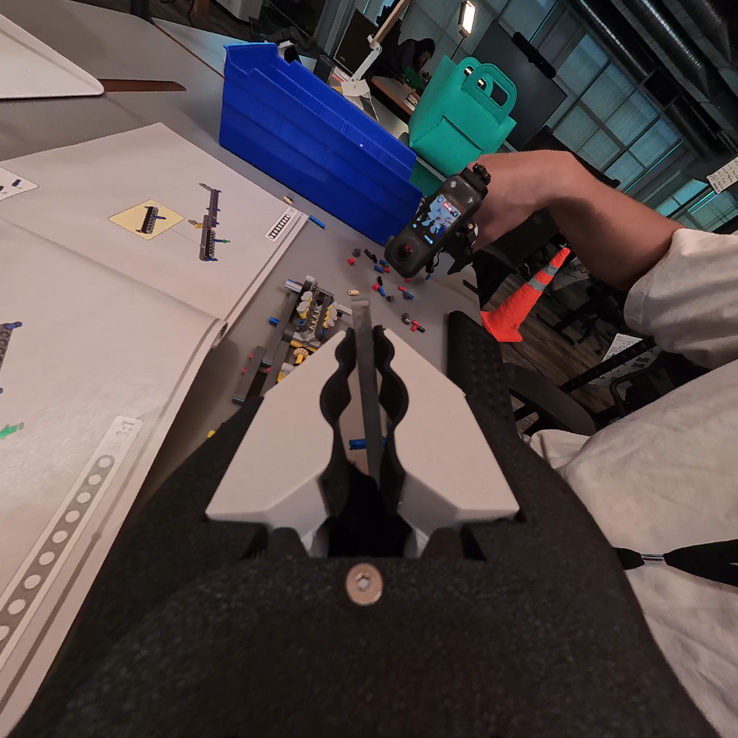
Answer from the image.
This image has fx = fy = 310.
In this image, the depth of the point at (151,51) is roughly 476 millimeters.
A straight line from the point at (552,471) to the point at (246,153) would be 518 millimeters long.
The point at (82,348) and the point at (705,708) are 438 millimeters apart.
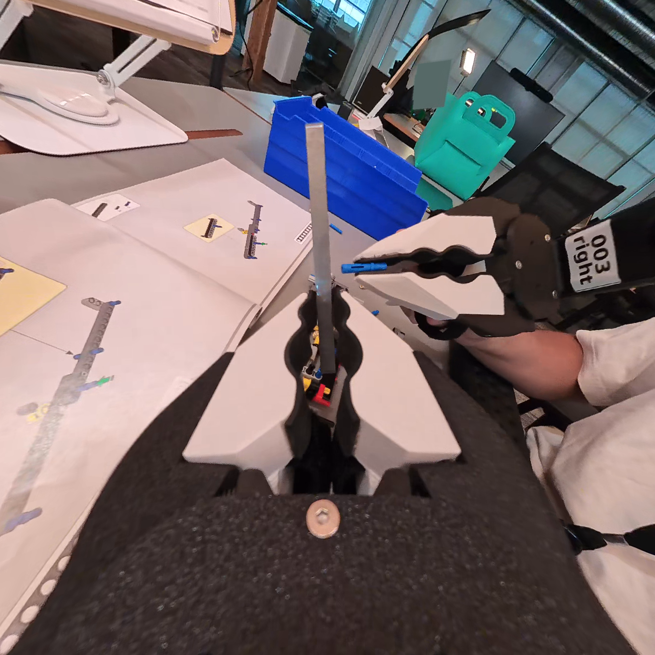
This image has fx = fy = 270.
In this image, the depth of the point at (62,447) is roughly 145 millimeters.
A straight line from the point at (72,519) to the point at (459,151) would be 1437 millimeters long.
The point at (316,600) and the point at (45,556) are 160 millimeters apart.
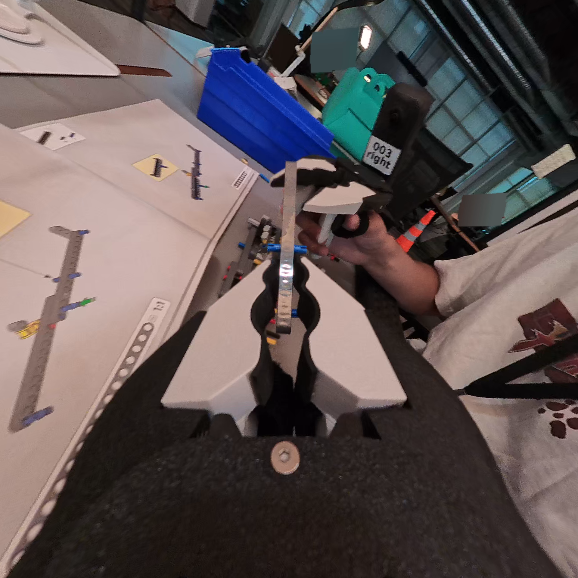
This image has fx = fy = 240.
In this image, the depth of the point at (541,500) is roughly 228 millimeters.
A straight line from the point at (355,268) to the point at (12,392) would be 451 millimeters long.
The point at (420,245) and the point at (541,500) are 4865 millimeters apart.
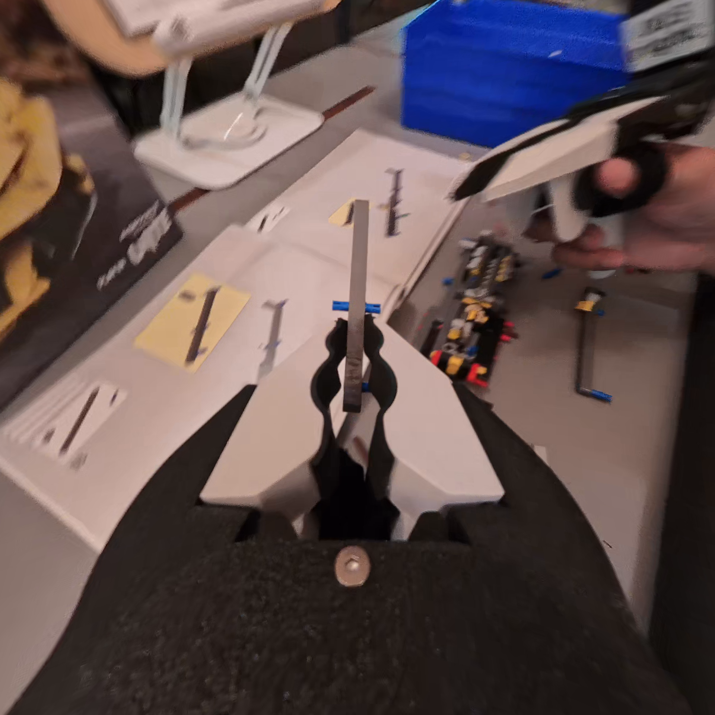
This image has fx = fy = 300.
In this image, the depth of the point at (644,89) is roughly 167 millimeters.
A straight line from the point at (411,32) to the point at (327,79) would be 214 millimeters long.
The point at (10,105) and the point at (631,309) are 483 millimeters apart.
